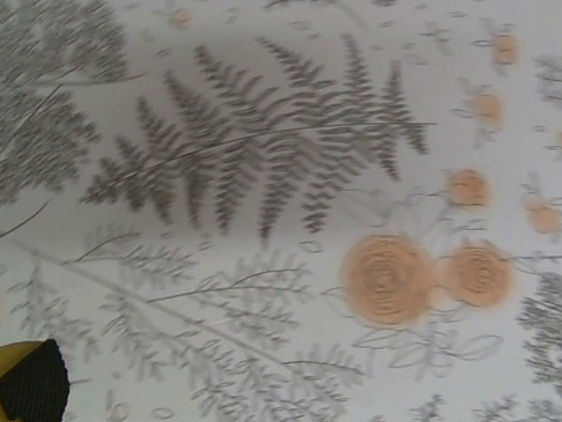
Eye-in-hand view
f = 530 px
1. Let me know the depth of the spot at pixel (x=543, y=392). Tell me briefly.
Maybe 224 millimeters.
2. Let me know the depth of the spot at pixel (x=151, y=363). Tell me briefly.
Maybe 224 millimeters.
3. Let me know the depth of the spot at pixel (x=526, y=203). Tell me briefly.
Maybe 240 millimeters.
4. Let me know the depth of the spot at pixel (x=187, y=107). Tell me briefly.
Maybe 247 millimeters.
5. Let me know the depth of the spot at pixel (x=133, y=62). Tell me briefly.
Maybe 251 millimeters.
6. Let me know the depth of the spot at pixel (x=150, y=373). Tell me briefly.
Maybe 223 millimeters.
